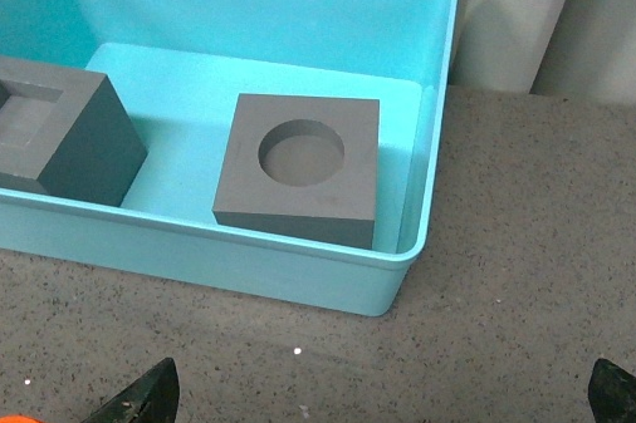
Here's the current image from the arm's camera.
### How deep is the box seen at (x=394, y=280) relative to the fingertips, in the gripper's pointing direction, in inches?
About 5.9 in

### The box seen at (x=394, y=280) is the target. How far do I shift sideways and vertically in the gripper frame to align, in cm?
Right 2.4 cm, then down 7.3 cm

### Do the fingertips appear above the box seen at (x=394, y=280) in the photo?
No

